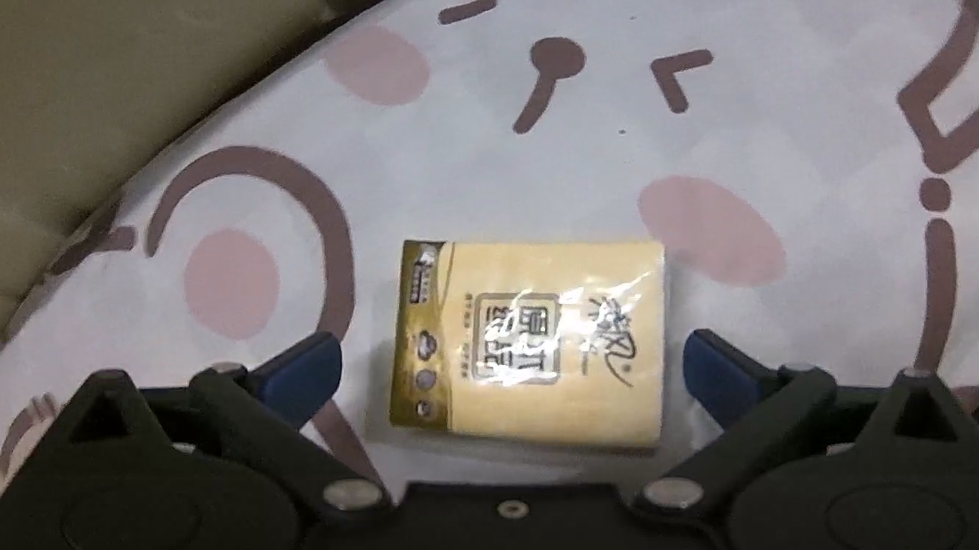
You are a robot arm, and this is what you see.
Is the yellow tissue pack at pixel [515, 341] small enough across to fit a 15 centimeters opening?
yes
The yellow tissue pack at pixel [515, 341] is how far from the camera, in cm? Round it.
13 centimeters
